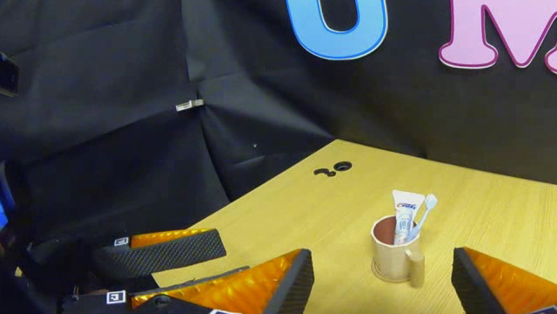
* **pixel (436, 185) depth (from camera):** 59.5 centimeters.
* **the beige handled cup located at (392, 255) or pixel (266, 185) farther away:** Pixel (266, 185).
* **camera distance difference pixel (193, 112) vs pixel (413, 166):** 33.5 centimeters.
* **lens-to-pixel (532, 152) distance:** 41.1 centimeters.
